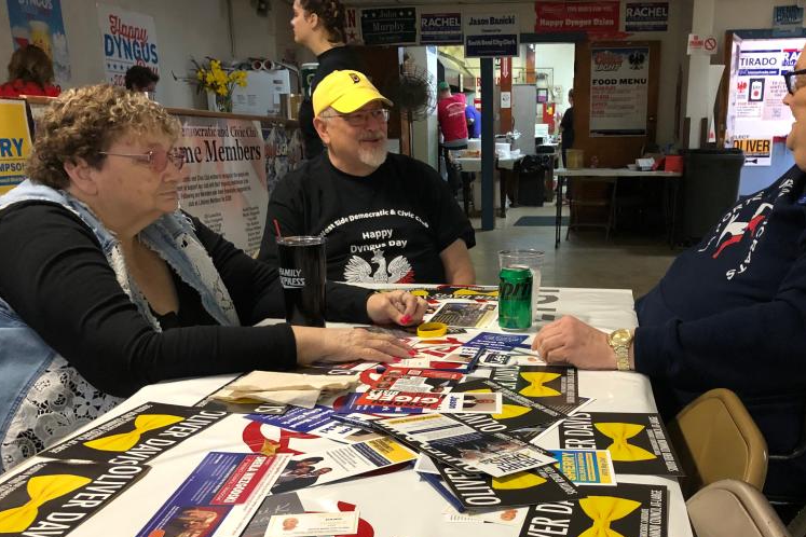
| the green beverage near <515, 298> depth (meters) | 1.92 |
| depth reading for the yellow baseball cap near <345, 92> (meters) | 2.54 |
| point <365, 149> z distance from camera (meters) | 2.58 |
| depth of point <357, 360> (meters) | 1.75 |
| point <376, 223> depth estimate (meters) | 2.63 |
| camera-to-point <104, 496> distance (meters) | 1.26 |
